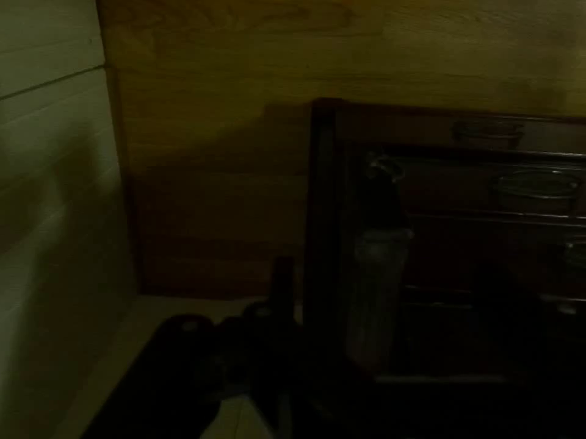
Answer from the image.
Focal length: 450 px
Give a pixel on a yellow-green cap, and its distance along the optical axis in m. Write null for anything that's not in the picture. null
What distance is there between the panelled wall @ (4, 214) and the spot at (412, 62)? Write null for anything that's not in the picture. about 0.735 meters
